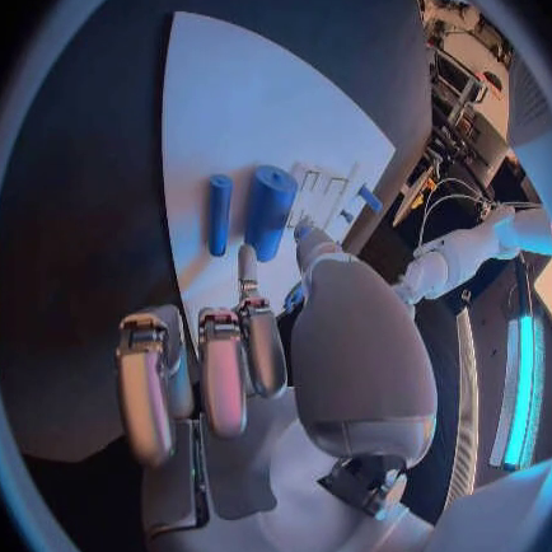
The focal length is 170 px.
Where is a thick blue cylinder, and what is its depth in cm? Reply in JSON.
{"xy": [270, 211], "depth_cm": 11.8}
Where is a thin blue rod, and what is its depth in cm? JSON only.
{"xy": [220, 214], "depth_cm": 10.3}
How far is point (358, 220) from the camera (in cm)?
40.7
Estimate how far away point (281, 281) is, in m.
0.301
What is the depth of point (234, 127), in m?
0.085
